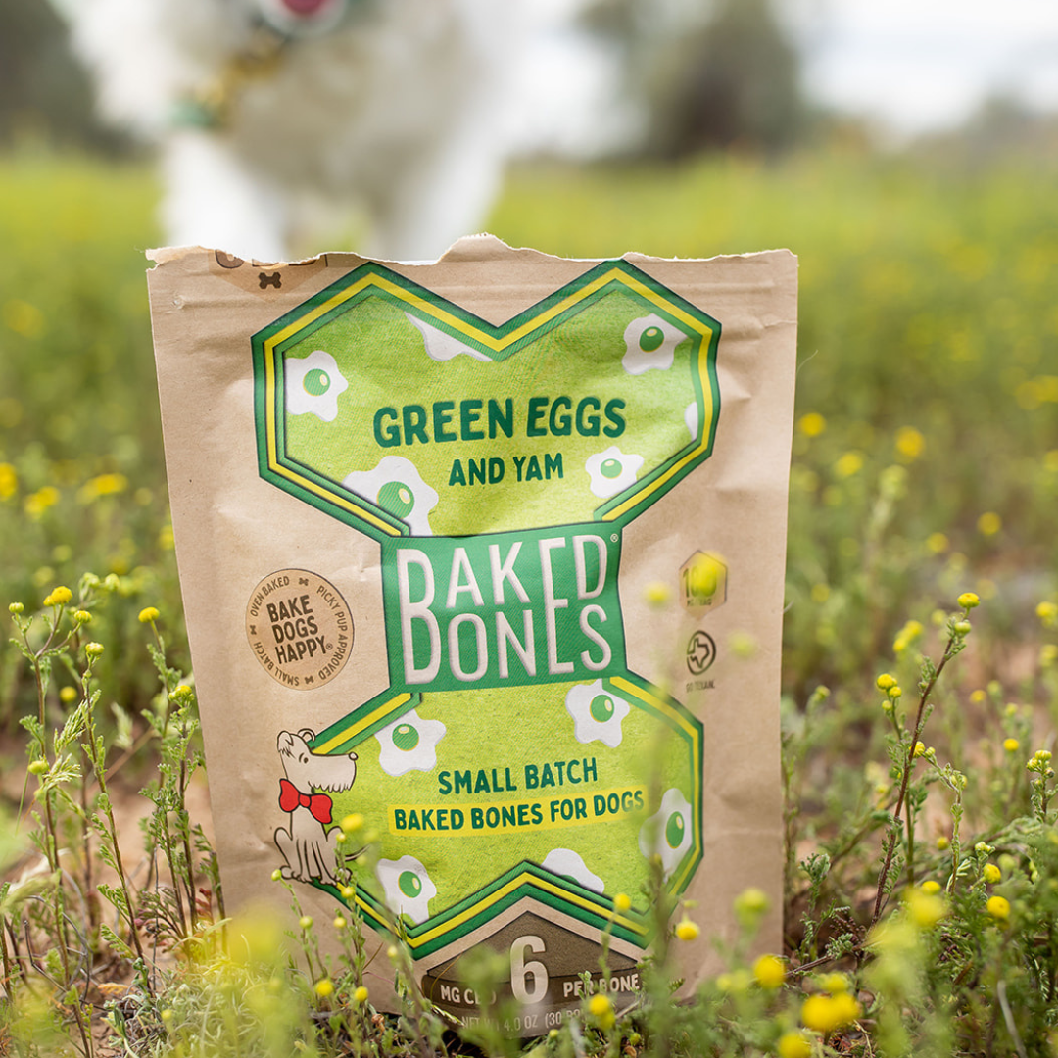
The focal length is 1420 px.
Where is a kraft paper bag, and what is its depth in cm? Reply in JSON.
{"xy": [486, 598], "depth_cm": 32.9}
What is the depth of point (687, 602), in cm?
33.9
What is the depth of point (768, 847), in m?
0.350
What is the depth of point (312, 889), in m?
0.331
